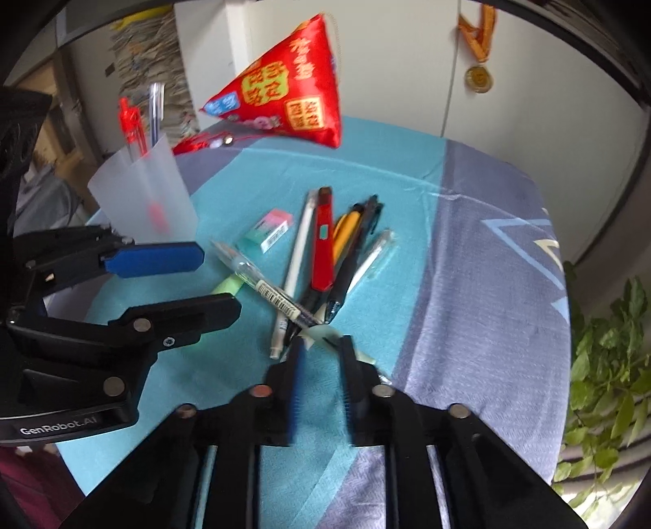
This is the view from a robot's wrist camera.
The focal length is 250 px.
I need to know if point (446, 171) is closer than 4.5 inches to the camera.
(A) Yes
(B) No
(B) No
I need to know if point (242, 283) is closer than 10 inches to the camera.
(A) Yes
(B) No
(A) Yes
I need to know if point (521, 302) is closer than 3 inches to the camera.
(A) Yes
(B) No
(B) No
